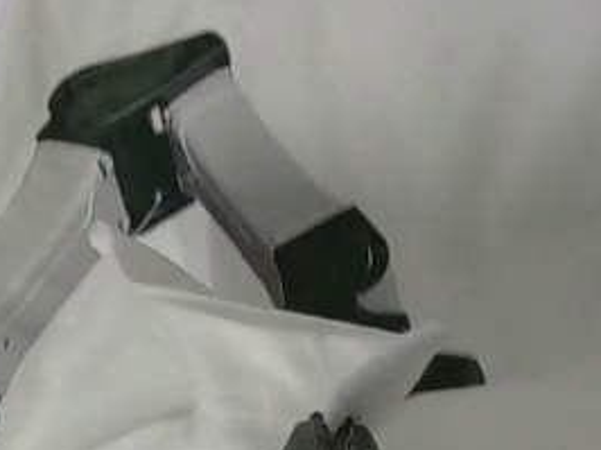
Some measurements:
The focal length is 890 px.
point (453, 154) depth from viewpoint ... 261 mm
point (28, 62) distance to camera ... 343 mm
viewer distance to point (68, 220) ... 344 mm
depth at point (437, 231) ... 263 mm
depth reading for point (586, 234) ... 239 mm
point (301, 299) depth estimate ... 288 mm
camera-to-point (175, 19) distance ... 318 mm
